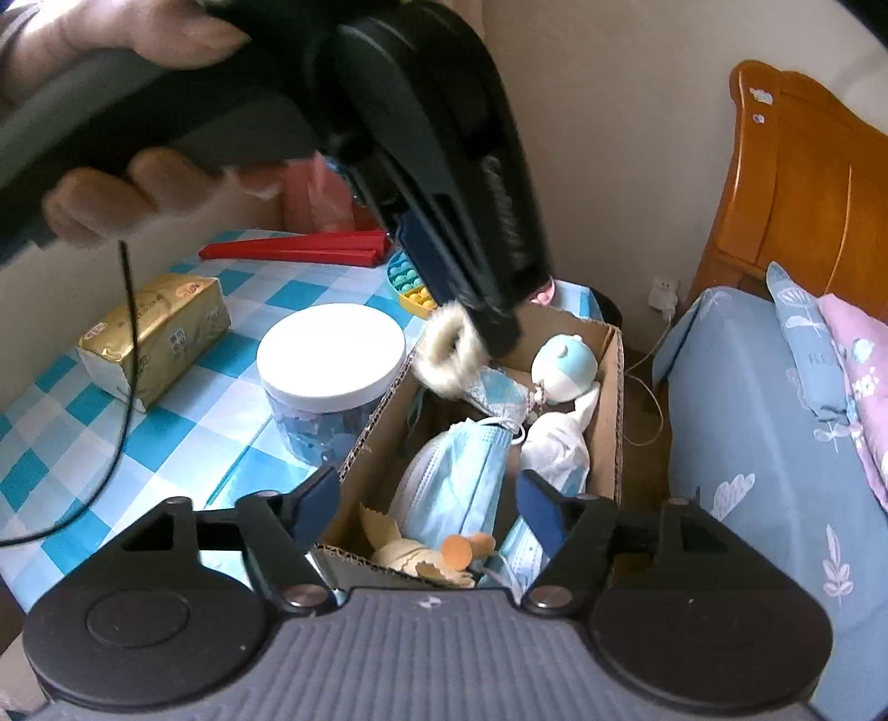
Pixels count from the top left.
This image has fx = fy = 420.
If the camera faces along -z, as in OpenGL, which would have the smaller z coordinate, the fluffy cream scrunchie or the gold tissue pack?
the gold tissue pack
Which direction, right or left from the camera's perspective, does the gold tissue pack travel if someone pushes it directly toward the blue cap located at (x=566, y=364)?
right
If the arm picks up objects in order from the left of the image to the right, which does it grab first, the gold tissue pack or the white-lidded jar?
the gold tissue pack
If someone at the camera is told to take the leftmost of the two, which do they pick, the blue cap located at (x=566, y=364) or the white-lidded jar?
the white-lidded jar
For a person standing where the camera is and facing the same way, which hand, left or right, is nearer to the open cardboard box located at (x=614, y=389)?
right
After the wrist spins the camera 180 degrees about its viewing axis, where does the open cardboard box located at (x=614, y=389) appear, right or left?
left
